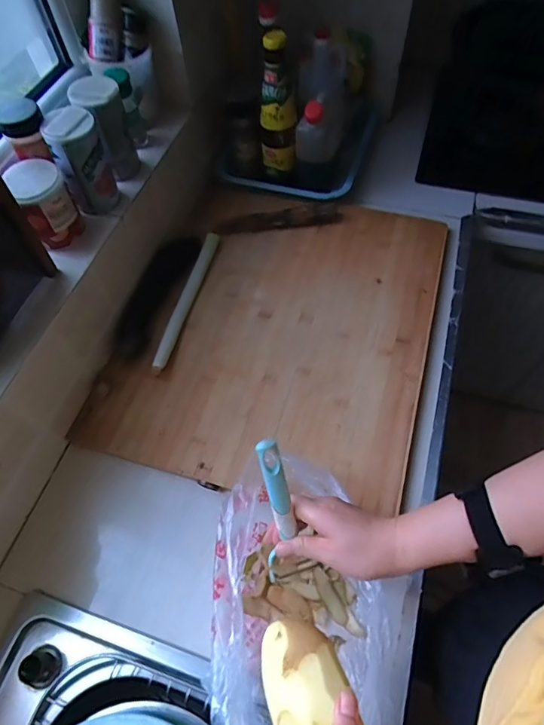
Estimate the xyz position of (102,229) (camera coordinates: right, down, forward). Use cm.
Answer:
(-24.0, -18.8, 64.0)

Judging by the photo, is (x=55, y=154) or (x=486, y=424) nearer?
(x=55, y=154)

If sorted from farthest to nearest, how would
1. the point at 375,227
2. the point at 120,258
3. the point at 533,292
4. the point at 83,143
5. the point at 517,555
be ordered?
the point at 533,292, the point at 375,227, the point at 120,258, the point at 83,143, the point at 517,555

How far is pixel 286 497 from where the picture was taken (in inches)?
16.82

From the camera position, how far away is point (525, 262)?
2.919 ft

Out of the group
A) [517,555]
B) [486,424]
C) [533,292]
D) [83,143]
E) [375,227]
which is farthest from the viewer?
[486,424]

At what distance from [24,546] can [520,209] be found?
0.977 meters

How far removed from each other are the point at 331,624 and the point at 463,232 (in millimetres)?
708

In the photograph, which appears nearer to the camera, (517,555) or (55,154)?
(517,555)

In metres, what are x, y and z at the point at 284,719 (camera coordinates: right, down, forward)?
(0.010, 0.284, 0.361)

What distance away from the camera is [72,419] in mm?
645

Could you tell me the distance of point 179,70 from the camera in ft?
2.386

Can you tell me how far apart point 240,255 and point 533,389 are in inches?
35.64

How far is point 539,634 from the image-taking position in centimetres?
31.8

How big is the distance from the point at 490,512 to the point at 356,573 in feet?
0.416

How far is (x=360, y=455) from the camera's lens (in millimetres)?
604

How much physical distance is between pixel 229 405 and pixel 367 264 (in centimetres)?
34.0

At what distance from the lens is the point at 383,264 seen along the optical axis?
0.769 metres

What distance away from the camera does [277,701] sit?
0.368 metres

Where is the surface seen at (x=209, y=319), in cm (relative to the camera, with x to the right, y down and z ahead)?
(-9.8, -6.7, 71.4)

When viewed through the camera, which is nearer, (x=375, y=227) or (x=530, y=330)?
(x=375, y=227)

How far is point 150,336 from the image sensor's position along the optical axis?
2.407 feet

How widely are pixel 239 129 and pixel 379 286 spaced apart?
39.1cm
